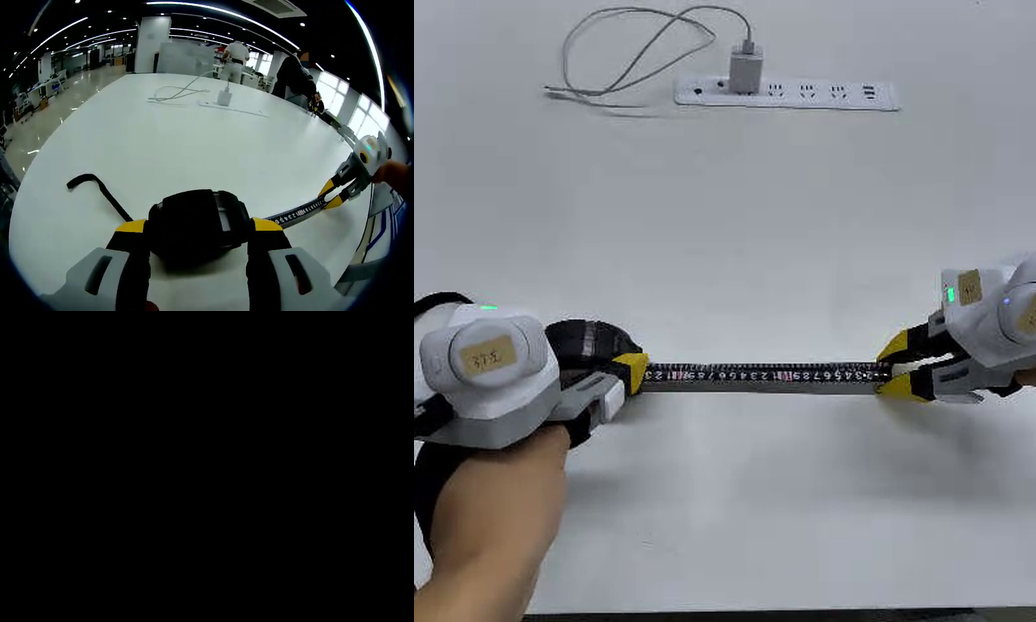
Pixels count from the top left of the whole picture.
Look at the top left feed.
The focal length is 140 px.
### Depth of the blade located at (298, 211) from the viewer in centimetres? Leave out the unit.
17.7

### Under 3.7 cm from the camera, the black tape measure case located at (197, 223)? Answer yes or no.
no

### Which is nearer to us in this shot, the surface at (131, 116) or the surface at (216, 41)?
surface at (131, 116)

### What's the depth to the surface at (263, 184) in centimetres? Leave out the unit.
22.5

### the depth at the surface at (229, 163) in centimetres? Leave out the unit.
24.7

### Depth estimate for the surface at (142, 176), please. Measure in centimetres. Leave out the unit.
18.9

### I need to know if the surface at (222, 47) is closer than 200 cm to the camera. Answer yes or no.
no

